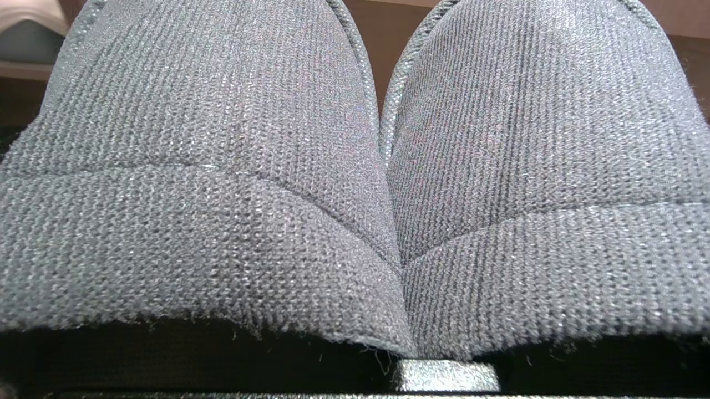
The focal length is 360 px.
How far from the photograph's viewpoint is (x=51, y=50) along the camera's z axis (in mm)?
631

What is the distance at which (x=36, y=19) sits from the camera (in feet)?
1.993

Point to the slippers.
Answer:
[388, 183]

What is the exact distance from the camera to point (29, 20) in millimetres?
606

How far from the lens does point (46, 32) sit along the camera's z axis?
0.623 meters
